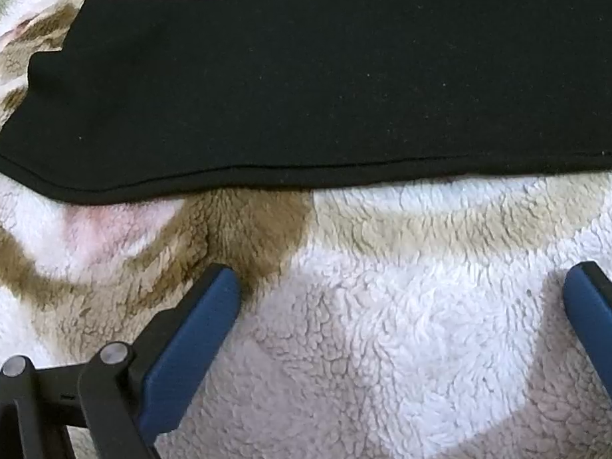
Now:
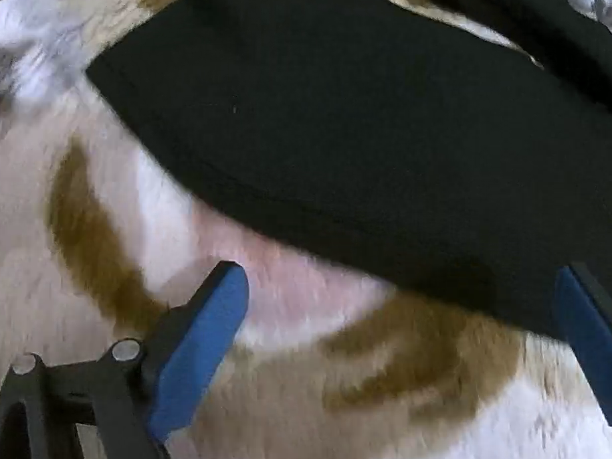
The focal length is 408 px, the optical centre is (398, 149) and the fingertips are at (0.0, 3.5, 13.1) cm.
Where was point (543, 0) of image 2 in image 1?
out of view
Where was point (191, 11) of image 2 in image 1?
[37, 94]
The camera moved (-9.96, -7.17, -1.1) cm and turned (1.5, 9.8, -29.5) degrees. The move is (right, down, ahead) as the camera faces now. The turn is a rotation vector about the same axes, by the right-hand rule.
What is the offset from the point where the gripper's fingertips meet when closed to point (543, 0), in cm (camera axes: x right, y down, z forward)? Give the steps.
Same point in image 1: out of view, so can't triangulate
Depth ~ 27.7 cm
Right of the camera ~ 10.9 cm
Down from the camera ~ -11.1 cm
Offset = (right, down, depth) - fingertips = (10.9, -11.1, 27.7) - (0.0, 3.5, 13.1) = (10.9, -14.6, 14.6) cm
Would closing now pinch that exact spot? no
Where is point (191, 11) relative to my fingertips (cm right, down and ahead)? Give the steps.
Same point in image 1: (37, 94)
Lens distortion: too large to triangulate
Depth ~ 13.6 cm
Right of the camera ~ -8.0 cm
Down from the camera ~ -5.3 cm
Offset = (right, down, depth) - fingertips = (-8.0, -5.3, 13.6) - (0.0, 3.5, 13.1) = (-8.0, -8.8, 0.5) cm
Would closing now pinch that exact spot? no
